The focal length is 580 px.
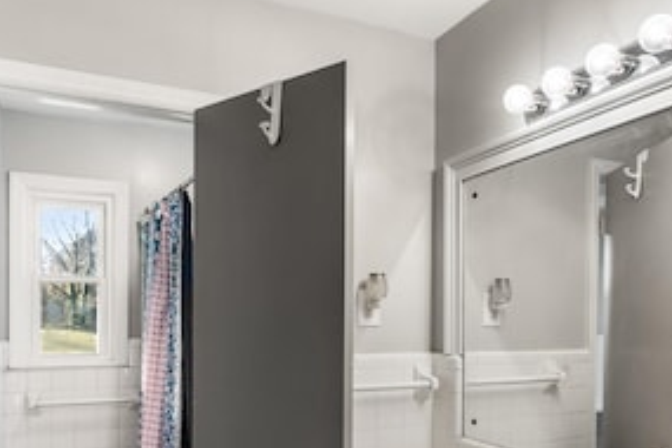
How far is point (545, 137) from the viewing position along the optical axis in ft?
6.07

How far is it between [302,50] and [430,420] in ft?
4.83

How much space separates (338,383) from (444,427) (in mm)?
940

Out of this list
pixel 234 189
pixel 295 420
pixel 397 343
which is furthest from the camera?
pixel 397 343

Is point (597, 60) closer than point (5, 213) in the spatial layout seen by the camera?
Yes

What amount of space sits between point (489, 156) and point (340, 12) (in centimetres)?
77

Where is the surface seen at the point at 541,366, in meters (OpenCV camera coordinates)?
(0.68, 0.48, 1.83)

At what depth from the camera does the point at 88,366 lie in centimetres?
306

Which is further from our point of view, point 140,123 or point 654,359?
point 140,123

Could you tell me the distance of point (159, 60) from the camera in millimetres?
2029

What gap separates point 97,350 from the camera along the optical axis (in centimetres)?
314

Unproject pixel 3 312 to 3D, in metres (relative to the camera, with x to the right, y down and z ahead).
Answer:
(-1.71, 0.48, 2.98)

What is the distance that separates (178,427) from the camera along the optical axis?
2.45 meters

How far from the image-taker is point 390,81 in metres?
2.38

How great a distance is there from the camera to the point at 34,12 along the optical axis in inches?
74.4

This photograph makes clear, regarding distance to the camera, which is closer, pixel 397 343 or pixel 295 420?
pixel 295 420

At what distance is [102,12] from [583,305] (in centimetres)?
174

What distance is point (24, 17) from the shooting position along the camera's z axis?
1.88 m

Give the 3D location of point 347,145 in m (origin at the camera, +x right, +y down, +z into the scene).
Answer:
(0.03, -0.17, 1.48)

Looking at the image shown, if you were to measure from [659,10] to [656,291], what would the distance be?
2.31 ft

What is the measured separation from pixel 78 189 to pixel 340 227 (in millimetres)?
2267

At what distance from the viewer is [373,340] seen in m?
2.15

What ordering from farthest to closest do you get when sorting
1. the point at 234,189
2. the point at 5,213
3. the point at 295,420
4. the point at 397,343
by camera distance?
the point at 5,213 > the point at 397,343 > the point at 234,189 > the point at 295,420
